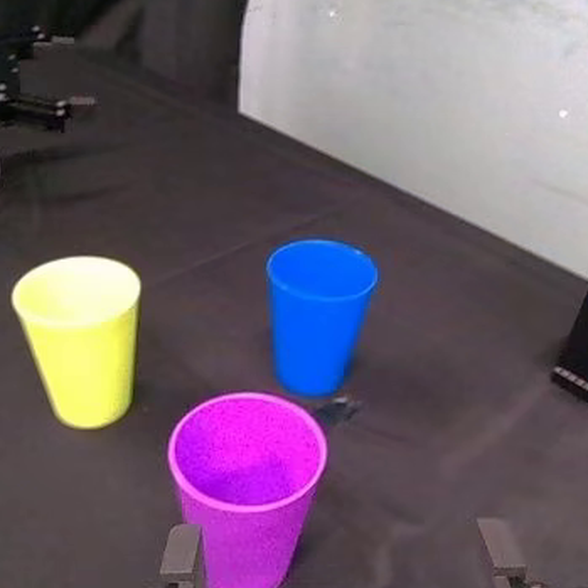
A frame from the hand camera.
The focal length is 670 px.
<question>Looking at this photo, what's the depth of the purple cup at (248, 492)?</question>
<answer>Approx. 32.6 cm.</answer>
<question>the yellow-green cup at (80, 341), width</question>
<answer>Approx. 5.4 cm.</answer>
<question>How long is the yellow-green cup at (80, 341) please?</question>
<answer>Approx. 9.6 cm.</answer>
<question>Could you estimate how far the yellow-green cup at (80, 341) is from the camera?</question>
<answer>Approx. 33.0 cm.</answer>
